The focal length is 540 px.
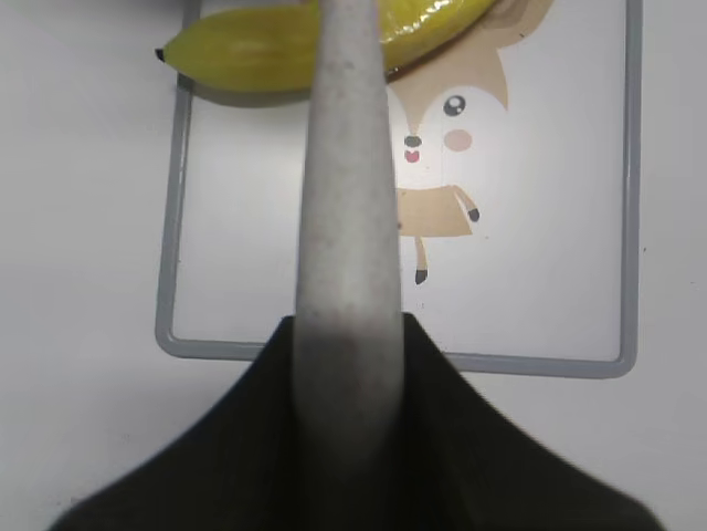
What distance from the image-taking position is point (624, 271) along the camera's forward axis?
0.829 ft

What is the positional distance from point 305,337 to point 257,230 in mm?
168

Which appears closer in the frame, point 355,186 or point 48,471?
point 355,186

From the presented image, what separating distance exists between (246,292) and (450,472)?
197 millimetres

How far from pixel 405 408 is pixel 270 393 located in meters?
0.023

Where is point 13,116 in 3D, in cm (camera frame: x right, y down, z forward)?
(-16.4, -6.2, 26.3)

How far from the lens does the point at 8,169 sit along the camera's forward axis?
26.0 centimetres

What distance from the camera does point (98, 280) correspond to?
0.256 metres

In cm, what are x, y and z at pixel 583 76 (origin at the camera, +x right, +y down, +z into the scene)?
(10.9, -8.0, 26.1)

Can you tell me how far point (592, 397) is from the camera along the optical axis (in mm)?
253

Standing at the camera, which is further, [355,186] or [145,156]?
[145,156]

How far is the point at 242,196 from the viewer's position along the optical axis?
10.08 inches

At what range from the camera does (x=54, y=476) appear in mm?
248

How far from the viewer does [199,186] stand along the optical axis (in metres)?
0.257

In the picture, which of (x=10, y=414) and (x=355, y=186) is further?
(x=10, y=414)

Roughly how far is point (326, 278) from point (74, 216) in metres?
0.212

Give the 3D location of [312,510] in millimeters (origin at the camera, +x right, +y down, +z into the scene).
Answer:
(-7, 44, 90)

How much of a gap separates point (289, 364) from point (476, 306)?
167 millimetres

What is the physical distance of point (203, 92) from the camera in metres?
0.261

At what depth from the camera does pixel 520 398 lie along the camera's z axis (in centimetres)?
25.3

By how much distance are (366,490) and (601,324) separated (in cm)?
19.7
